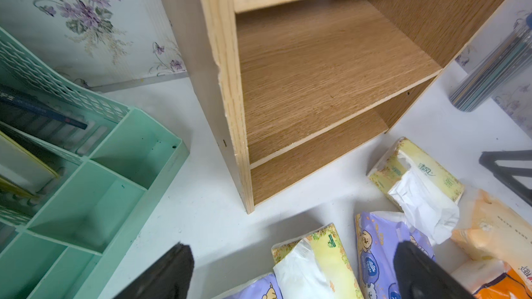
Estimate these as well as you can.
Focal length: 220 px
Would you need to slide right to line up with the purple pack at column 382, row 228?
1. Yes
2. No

1

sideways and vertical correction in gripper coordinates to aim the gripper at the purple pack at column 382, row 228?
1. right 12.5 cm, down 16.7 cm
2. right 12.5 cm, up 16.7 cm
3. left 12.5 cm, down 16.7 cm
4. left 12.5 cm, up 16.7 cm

1

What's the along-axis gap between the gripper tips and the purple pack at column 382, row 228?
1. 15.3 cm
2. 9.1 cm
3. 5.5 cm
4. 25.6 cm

1

